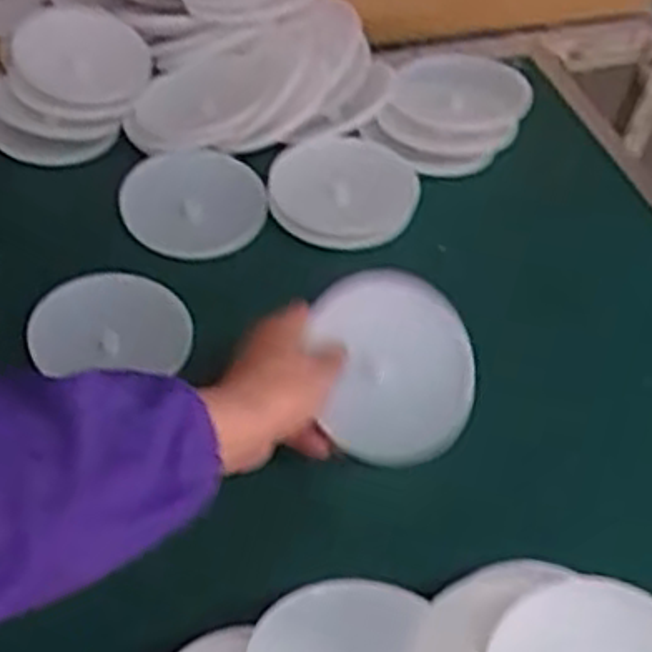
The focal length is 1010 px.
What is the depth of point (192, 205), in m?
0.789
